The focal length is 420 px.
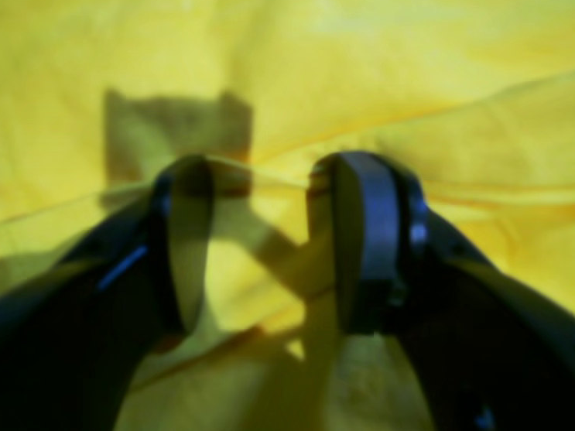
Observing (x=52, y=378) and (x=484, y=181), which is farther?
(x=484, y=181)

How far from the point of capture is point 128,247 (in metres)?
0.084

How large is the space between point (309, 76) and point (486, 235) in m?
0.065

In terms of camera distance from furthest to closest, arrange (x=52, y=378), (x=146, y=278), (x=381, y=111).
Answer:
(x=381, y=111) → (x=146, y=278) → (x=52, y=378)

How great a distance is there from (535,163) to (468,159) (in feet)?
0.056

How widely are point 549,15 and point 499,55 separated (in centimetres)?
1.6

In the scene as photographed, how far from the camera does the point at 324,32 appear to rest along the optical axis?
4.56 inches

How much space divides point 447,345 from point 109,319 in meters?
0.065

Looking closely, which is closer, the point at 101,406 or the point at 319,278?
the point at 101,406

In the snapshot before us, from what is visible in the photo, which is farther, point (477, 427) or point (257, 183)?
point (257, 183)

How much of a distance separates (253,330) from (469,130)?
8.0 cm

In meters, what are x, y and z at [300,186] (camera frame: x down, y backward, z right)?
(-0.008, -0.118, 0.004)

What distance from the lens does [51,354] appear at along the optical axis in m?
0.065

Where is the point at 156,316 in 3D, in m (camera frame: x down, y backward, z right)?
(0.023, -0.095, -0.030)

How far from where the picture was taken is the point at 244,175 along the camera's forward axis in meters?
0.118

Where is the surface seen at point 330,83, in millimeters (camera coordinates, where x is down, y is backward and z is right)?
(-36, -116, 12)

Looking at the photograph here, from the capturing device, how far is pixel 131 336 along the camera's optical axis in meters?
0.086

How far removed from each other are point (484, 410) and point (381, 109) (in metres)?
0.077

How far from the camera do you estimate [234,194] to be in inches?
4.68

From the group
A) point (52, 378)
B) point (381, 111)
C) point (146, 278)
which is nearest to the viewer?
point (52, 378)

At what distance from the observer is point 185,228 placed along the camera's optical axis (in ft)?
0.314

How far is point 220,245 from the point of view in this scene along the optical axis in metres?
0.119

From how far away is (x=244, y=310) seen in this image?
119 millimetres
